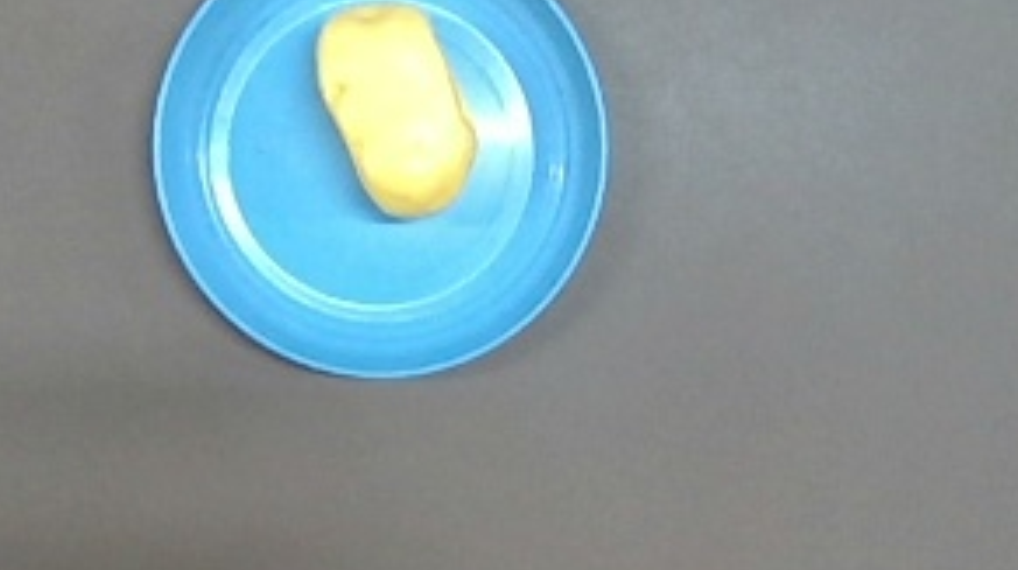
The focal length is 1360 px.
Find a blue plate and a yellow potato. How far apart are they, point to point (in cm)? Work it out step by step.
Blue plate: pixel (355, 291), depth ≈ 61.5 cm
Yellow potato: pixel (386, 78), depth ≈ 57.7 cm
Offset across the image ≈ 9.0 cm
Depth offset = 61.5 - 57.7 = 3.8 cm
Straight-line distance = √(offset across the image² + depth offset²) = √(9.0² + 3.8²) = 9.8 cm
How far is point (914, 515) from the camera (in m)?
0.639
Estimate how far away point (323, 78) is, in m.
0.587
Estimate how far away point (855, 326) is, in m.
0.626
